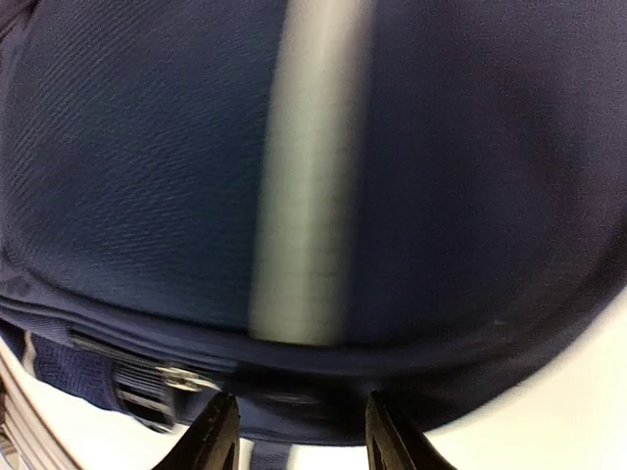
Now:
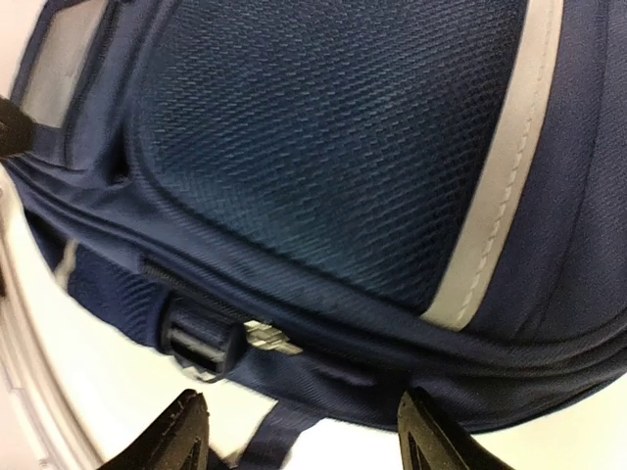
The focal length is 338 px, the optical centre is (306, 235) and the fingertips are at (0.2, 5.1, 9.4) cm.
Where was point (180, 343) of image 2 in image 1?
[134, 402]
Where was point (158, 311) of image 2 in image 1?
[109, 379]
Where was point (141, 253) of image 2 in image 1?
[67, 326]
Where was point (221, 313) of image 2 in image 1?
[145, 367]
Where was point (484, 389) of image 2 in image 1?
[429, 382]
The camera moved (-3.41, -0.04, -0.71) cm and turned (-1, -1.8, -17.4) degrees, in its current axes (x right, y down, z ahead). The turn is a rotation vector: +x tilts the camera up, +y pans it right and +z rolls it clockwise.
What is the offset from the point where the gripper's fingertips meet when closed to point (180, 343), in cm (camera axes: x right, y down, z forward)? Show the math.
Match in image 1: (134, 402)
Lens distortion: too large to triangulate
Depth by eye ~ 13.1 cm
Right of the camera ~ -5.3 cm
Down from the camera ~ 4.5 cm
From the fingertips = (right, down, depth) - fingertips = (-5.3, 4.5, 13.1) - (0.2, 5.1, 9.4) = (-5.5, -0.6, 3.7) cm
Between the fingers? no
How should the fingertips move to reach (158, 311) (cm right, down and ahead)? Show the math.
Match in image 1: (109, 379)
Lens distortion: too large to triangulate
Depth by eye ~ 13.7 cm
Right of the camera ~ -6.5 cm
Down from the camera ~ 3.4 cm
From the fingertips = (right, down, depth) - fingertips = (-6.5, 3.4, 13.7) - (0.2, 5.1, 9.4) = (-6.7, -1.7, 4.3) cm
Between the fingers? no
